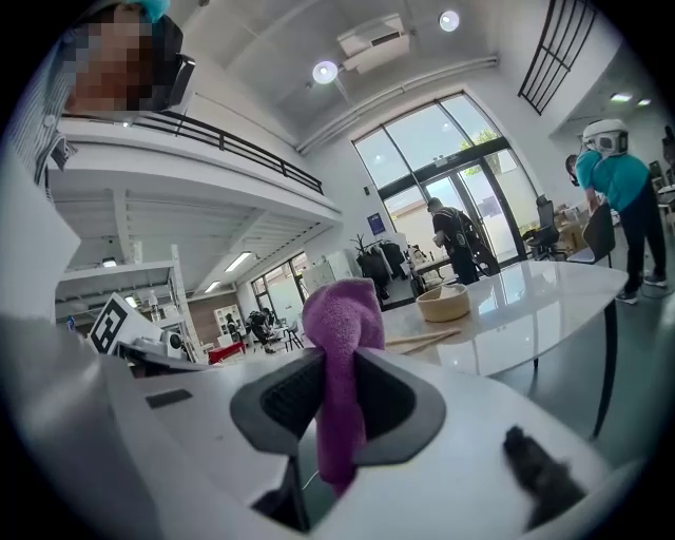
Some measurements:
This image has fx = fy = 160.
[request] Distance of the spot at column 429, row 217 from camera < 5 metres? (yes/no)
[reply] Yes
[request] Distance from the spot at column 441, row 182 to the spot at column 274, row 175 (m)?
[reply] 3.40 metres
[request] How far is the spot at column 355, row 239 from the spot at column 378, row 122 (m)?
[reply] 3.23 metres
[request] Depth reading at the spot at column 355, row 239 (m)?
[reply] 3.68 metres
[request] I want to know how far the spot at column 274, row 175 is from the camera. Give it in m.
[reply] 2.11 metres
[request] How far away does the spot at column 369, row 138 sit from the point where this was shot (m)?
[reply] 3.56 metres
